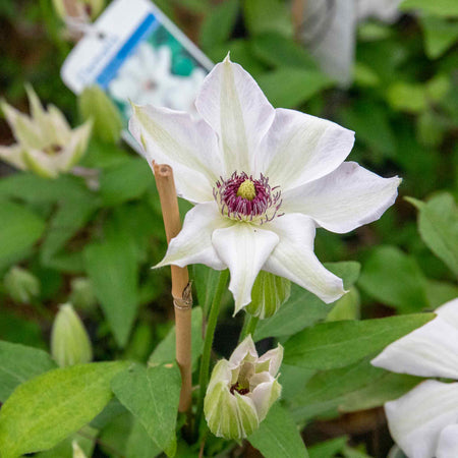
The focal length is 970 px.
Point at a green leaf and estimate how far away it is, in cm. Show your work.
Pixel: (347, 340)
Endpoints: (284, 357), (435, 316)
Size in pixels = sqrt((435 - 284)^2 + (357 - 316)^2) = 156 px
True size: about 7.7 cm
Distance from the camera = focal length * true size / size in pixels = 970 * 7.7 / 156 = 47.9 cm
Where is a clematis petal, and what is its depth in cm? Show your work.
Pixel: (343, 197)
Endpoints: (282, 206), (397, 191)
Size in pixels = sqrt((397 - 282)^2 + (206 - 191)^2) = 116 px
True size: about 5.1 cm
Distance from the camera = focal length * true size / size in pixels = 970 * 5.1 / 116 = 42.6 cm
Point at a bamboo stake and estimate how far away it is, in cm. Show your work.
Pixel: (177, 282)
Endpoints: (165, 164), (187, 410)
Size in pixels = sqrt((187 - 165)^2 + (410 - 164)^2) = 247 px
True size: about 11.1 cm
Distance from the camera = focal length * true size / size in pixels = 970 * 11.1 / 247 = 43.6 cm
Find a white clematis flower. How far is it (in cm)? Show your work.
Pixel: (260, 183)
Endpoints: (135, 106), (343, 289)
Size in pixels = sqrt((343 - 135)^2 + (289 - 106)^2) = 277 px
True size: about 12.4 cm
Distance from the camera = focal length * true size / size in pixels = 970 * 12.4 / 277 = 43.4 cm
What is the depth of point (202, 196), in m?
0.445
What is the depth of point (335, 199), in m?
0.434
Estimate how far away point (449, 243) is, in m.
0.567
